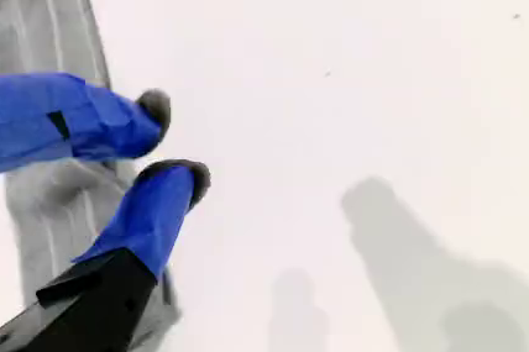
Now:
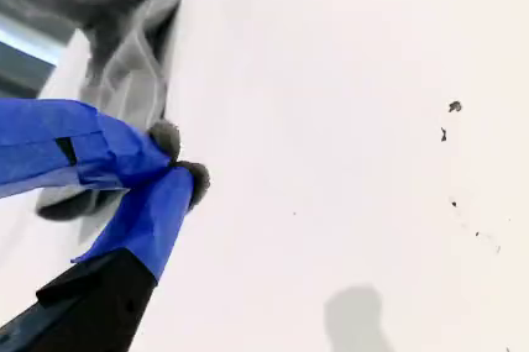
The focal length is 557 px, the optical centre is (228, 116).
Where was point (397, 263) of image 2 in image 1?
[473, 89]
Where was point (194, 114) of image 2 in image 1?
[166, 4]
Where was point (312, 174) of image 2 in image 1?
[344, 31]
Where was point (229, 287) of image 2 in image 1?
[284, 158]
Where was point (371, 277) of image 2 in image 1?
[448, 108]
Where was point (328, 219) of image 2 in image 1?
[379, 69]
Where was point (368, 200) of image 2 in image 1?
[422, 40]
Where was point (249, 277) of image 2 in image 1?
[305, 143]
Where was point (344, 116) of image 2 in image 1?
out of view
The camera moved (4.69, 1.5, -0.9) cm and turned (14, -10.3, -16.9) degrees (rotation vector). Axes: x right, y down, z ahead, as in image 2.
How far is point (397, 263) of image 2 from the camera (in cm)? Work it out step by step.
In image 1: (473, 89)
Lens distortion: small
With the camera's turn undone = (473, 89) rotated by (-14, 10.3, 16.9) degrees = (591, 330)
Parallax in x = 591 - 397 = 194 px
Pixels from centre = 591 - 228 = 363 px
Depth = (focal length * move right - pixels from centre * move ahead) / parallax = (557 * 4.69 - 363 * (-0.9)) / 194 = (2612.33 - (-326.7)) / 194 = 2939.03 / 194 = 15.1 cm
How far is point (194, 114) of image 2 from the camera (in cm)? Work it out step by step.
In image 1: (166, 4)
Lens distortion: small
With the camera's turn undone = (166, 4) rotated by (-14, 10.3, 16.9) degrees = (280, 142)
Parallax in x = 280 - 194 = 86 px
Pixels from centre = 280 - 228 = 52 px
Depth = (focal length * move right - pixels from centre * move ahead) / parallax = (557 * 4.69 - 52 * (-0.9)) / 86 = (2612.33 - (-46.8)) / 86 = 2659.13 / 86 = 30.9 cm
